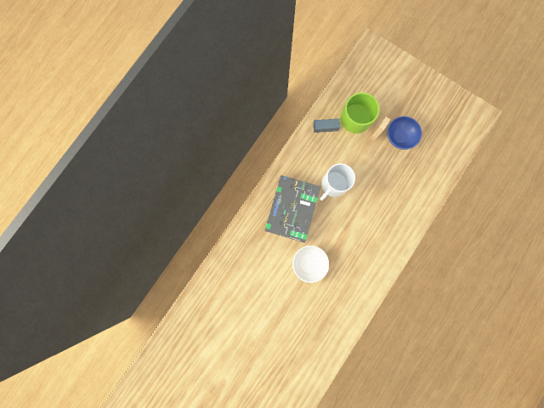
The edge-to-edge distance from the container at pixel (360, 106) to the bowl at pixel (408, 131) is 4.9 cm.
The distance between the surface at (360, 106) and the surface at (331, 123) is 12.7 cm.
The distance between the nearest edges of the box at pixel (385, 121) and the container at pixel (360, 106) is 1.9 cm.
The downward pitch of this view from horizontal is 83°.
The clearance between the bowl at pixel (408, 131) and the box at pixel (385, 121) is 1.4 cm.
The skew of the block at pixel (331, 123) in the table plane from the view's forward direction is 88°.
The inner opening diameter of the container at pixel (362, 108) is 9.5 cm.
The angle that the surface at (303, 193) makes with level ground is 0°.
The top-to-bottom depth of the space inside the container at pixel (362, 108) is 7.5 cm.
